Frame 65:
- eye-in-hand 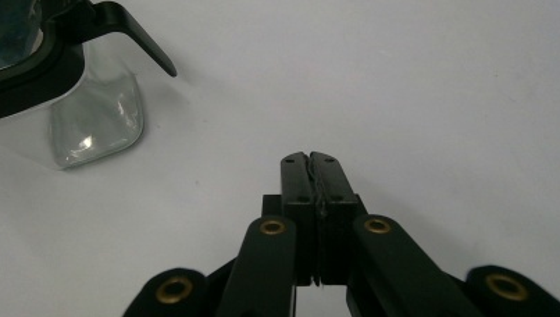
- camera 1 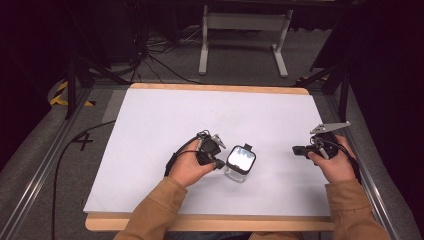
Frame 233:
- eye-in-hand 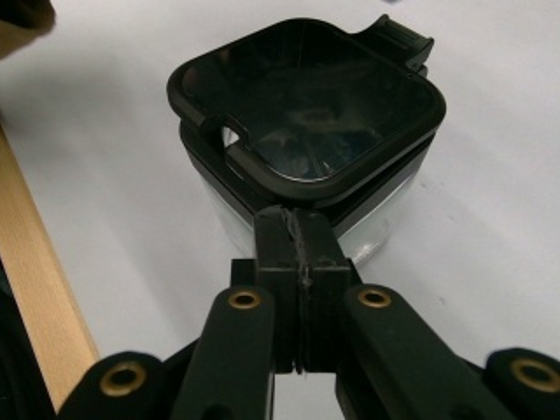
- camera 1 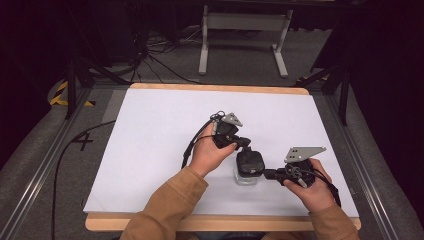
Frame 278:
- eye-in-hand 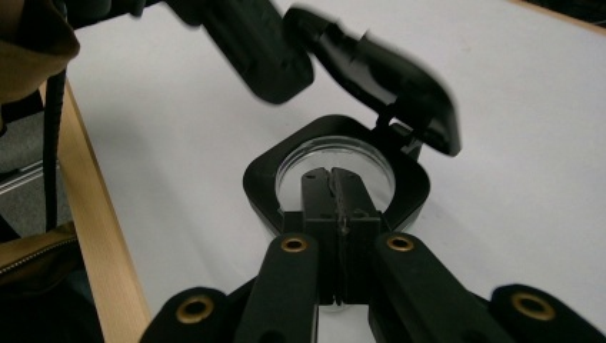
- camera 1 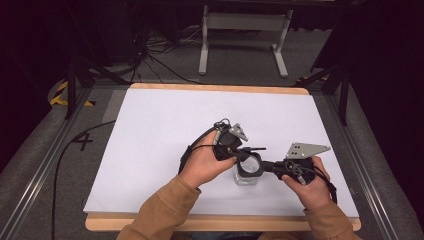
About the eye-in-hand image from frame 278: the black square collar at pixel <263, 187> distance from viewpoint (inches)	5.9
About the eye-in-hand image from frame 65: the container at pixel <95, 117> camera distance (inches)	8.7
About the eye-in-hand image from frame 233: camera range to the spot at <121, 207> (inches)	8.5
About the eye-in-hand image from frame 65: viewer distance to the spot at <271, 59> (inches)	9.0
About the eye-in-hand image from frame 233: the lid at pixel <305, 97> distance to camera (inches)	5.1
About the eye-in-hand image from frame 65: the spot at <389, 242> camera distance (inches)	2.5
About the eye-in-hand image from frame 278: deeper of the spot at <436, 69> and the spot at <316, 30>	spot at <436, 69>
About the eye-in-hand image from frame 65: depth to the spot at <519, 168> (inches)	7.2
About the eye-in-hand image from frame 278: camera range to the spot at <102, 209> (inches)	9.6
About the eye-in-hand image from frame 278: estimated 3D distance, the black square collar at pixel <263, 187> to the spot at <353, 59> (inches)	2.8
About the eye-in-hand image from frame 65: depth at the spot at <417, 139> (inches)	7.6
